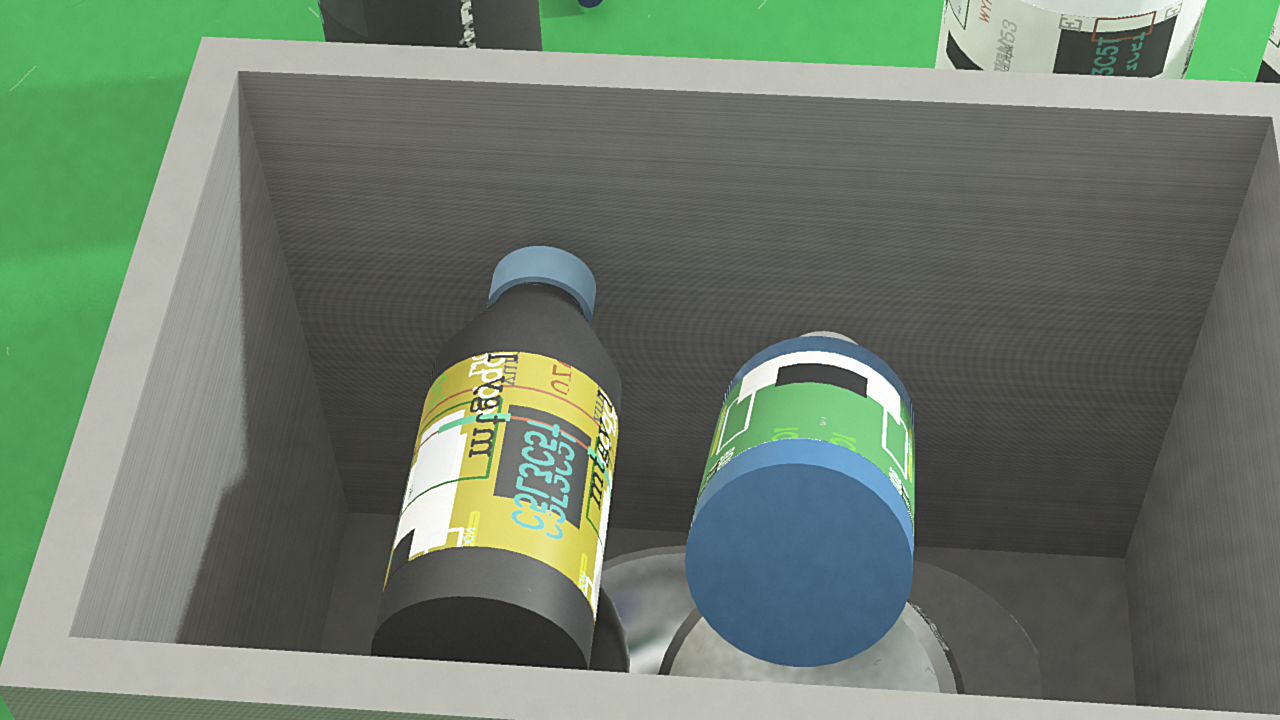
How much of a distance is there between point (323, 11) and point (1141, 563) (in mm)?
364

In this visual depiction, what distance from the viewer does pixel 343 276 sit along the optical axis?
590mm

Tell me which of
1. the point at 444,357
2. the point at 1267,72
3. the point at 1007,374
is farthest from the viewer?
the point at 1267,72

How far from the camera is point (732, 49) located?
84.3cm

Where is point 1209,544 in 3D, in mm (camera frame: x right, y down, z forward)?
(162, 52, 551)

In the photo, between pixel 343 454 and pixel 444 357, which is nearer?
pixel 444 357

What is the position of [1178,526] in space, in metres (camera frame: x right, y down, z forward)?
(0.165, 0.051, 0.593)

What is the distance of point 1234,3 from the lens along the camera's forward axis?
85.5cm

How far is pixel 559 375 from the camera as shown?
0.500 metres

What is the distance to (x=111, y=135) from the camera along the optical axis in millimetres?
818

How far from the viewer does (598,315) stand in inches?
23.42

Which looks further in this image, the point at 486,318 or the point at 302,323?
the point at 302,323

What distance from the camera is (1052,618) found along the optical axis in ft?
2.177

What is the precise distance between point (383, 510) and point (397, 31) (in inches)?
6.99

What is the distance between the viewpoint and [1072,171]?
52.8 centimetres

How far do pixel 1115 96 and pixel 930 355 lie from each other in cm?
11.5

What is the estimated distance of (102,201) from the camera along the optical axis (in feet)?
2.609

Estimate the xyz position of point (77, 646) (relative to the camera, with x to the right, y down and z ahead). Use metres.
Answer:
(-0.121, 0.062, 0.416)

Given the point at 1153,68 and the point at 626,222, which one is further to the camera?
the point at 1153,68

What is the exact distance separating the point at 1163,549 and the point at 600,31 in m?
0.363

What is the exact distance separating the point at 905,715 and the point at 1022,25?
0.307 m

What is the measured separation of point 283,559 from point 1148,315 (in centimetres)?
27.4

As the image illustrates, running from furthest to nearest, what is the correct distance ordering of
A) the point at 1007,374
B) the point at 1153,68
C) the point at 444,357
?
the point at 1153,68
the point at 1007,374
the point at 444,357
